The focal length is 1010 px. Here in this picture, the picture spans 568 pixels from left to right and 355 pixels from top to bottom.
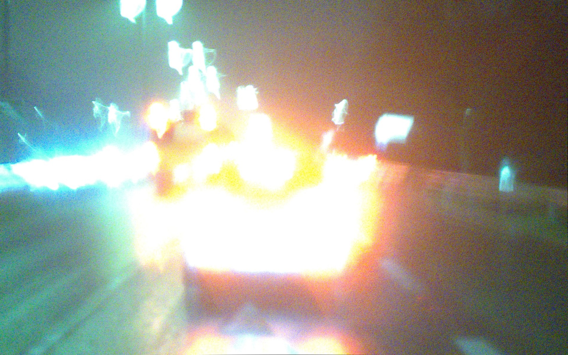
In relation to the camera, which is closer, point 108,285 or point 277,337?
point 277,337

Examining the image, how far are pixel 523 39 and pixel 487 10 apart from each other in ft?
9.59

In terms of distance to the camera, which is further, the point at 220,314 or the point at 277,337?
the point at 220,314

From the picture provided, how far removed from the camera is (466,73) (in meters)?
33.7

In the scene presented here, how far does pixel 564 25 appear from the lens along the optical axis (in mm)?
35629

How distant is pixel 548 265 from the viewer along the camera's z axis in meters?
13.9

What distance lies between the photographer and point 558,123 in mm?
33424

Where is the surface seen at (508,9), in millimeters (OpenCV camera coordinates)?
(7131, -5143, 32004)

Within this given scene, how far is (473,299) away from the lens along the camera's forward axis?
1062 centimetres

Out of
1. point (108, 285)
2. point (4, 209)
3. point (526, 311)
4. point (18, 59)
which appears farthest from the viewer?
point (18, 59)

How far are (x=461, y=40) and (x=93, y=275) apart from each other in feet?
75.7

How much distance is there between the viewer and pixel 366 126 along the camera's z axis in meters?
54.6

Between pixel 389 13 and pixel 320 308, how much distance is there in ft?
89.4

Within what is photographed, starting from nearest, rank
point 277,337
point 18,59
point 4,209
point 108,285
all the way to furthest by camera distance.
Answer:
point 277,337
point 108,285
point 4,209
point 18,59

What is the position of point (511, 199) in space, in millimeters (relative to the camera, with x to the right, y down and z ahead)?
(5548, 605, 24478)

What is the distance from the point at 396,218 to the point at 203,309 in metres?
45.4

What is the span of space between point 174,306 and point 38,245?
22.2ft

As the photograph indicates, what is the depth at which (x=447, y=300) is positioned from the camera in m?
10.6

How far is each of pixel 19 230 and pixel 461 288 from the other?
35.6ft

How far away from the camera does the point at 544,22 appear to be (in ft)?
109

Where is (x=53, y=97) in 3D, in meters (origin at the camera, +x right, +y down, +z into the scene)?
(-6.20, -2.06, 27.55)

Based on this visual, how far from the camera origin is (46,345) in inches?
310

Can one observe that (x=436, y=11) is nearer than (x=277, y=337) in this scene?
No
